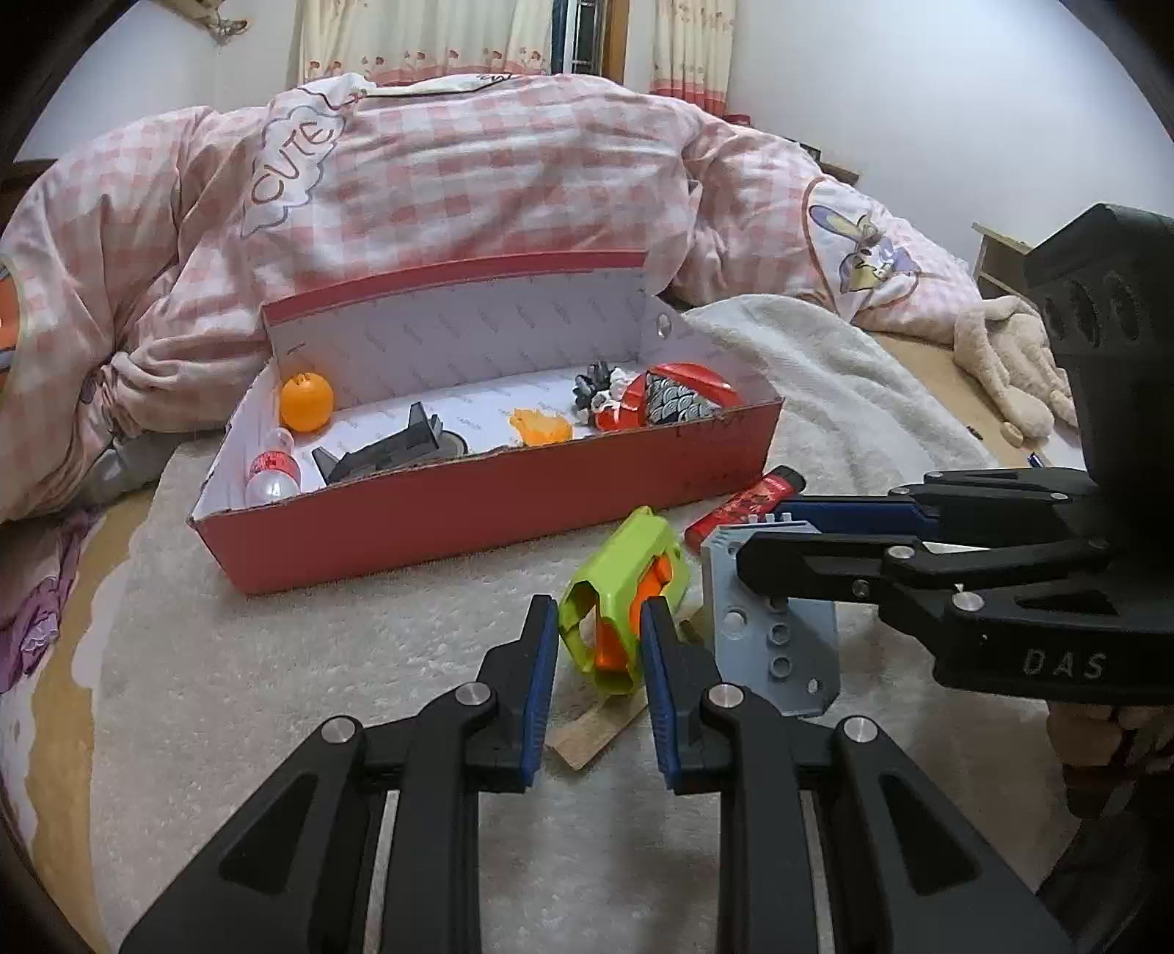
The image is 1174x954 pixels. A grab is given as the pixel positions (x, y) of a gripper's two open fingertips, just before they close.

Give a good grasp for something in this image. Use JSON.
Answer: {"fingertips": [[553, 704], [631, 772]]}

